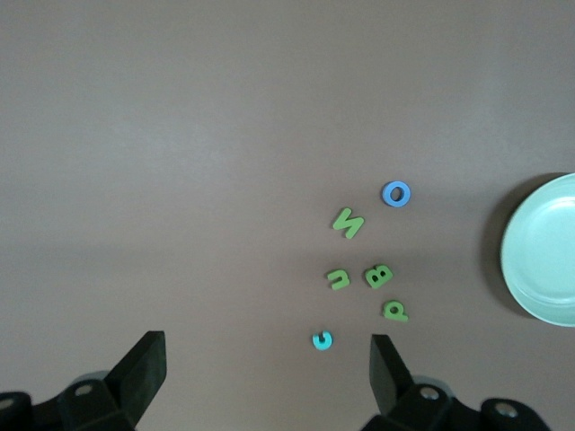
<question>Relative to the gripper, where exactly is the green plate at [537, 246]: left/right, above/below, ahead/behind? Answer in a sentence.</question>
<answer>Move 33.5 centimeters to the right, 0.1 centimeters up and 29.1 centimeters forward.</answer>
